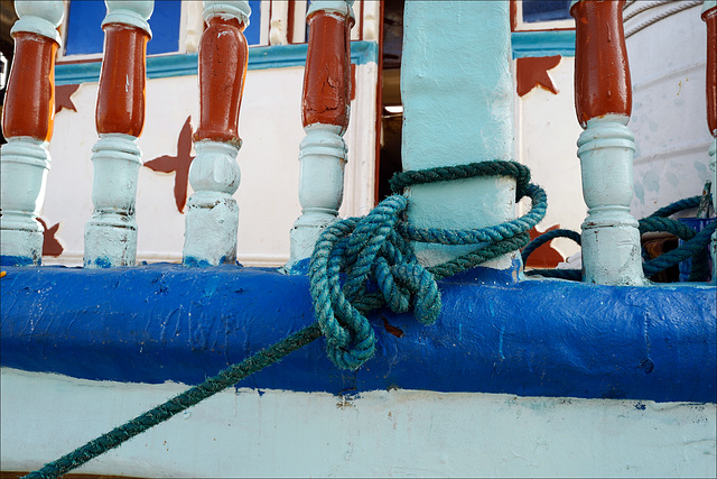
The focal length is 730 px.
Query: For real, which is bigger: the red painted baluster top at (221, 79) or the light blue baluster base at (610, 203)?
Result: the light blue baluster base
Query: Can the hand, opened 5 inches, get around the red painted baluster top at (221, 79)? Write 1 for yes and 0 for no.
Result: 1
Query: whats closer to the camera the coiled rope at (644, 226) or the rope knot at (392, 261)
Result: the rope knot
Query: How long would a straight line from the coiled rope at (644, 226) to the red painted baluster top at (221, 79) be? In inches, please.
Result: 30.5 inches
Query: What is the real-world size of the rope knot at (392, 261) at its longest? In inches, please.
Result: 13.3 inches
